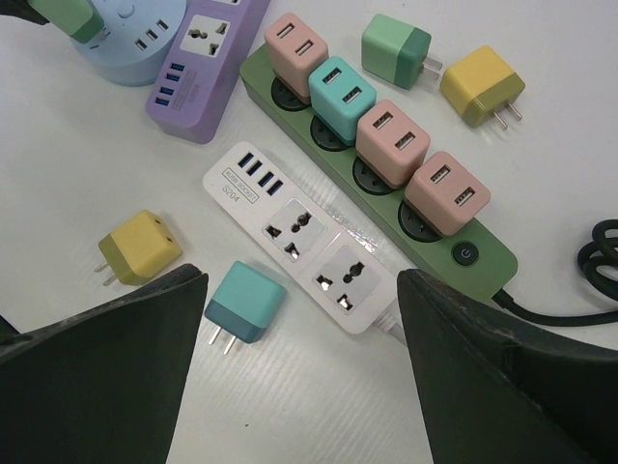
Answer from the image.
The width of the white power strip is 47 millimetres.
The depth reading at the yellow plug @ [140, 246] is 276 millimetres.
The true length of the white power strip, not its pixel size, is 157 millimetres.
